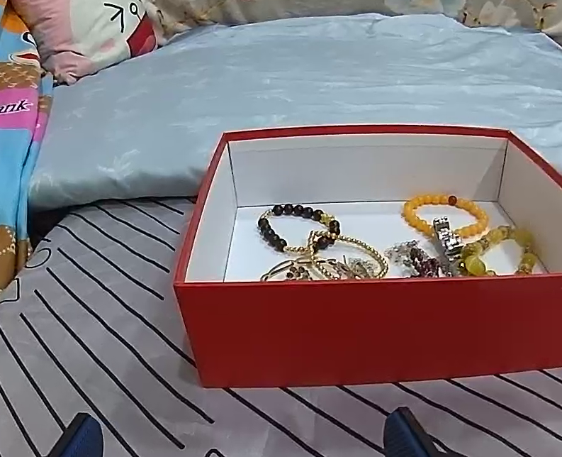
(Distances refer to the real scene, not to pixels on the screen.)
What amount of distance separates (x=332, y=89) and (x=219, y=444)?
1.452ft

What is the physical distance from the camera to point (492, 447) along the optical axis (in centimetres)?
16.0

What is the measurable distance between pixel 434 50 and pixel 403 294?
762 mm

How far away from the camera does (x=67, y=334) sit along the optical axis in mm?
233

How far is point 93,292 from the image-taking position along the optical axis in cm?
26.8

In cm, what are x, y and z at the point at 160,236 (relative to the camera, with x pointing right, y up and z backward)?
(-9.0, -0.5, -31.8)

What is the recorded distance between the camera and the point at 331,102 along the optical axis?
0.468 metres

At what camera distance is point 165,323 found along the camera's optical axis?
0.787 feet

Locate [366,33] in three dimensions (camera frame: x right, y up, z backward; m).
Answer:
(0.198, 0.443, -0.906)

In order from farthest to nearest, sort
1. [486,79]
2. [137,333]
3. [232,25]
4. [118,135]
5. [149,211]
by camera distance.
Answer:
[232,25], [486,79], [118,135], [149,211], [137,333]

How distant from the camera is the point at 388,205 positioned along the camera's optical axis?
341 mm

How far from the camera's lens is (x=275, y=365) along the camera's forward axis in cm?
19.1

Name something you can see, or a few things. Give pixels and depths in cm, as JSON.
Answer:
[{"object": "red box", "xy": [410, 325], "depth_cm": 17.5}]

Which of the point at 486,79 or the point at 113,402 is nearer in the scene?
the point at 113,402

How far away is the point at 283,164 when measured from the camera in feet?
1.092

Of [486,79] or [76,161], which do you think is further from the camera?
[486,79]

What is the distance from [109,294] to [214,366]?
11.0cm

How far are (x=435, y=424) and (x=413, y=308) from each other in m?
0.057
